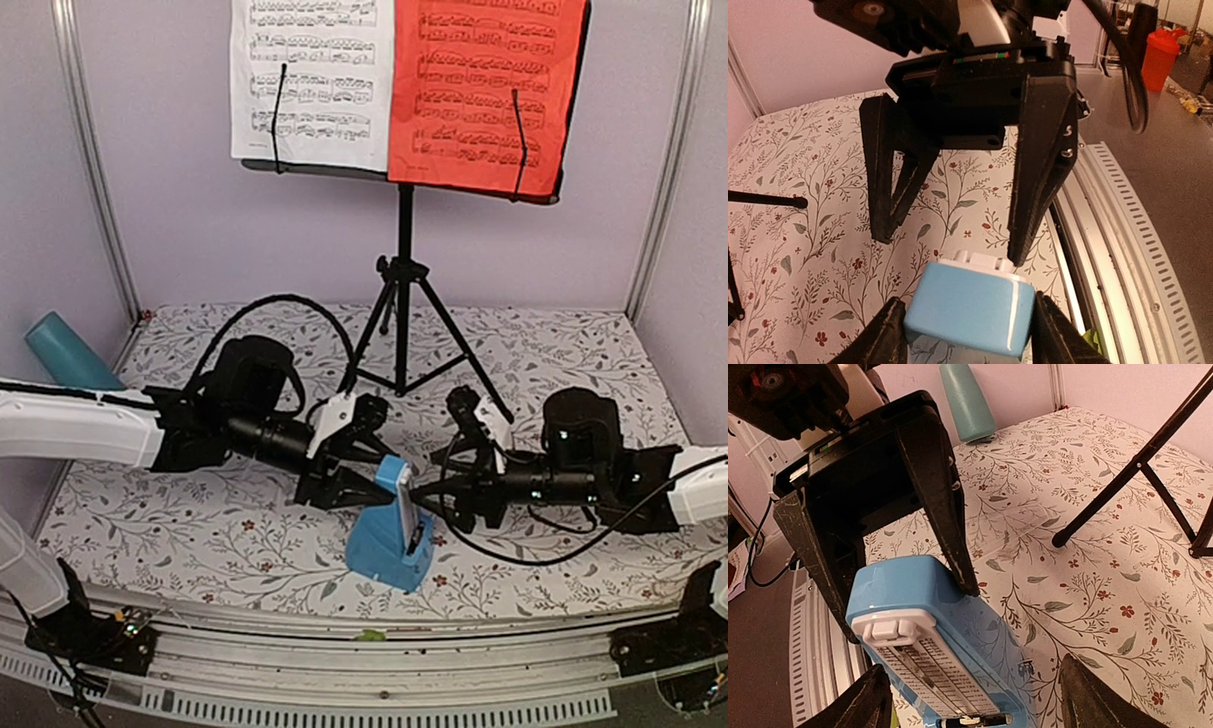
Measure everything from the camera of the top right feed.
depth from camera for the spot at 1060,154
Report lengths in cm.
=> Approx. 12.8 cm
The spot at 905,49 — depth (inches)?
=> Approx. 3.8 in
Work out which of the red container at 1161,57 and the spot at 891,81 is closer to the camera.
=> The spot at 891,81
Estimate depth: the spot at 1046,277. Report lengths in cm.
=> Approx. 26.6 cm
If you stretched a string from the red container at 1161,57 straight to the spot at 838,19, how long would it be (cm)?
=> Approx. 72.3 cm
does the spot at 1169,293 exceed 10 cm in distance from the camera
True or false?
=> True
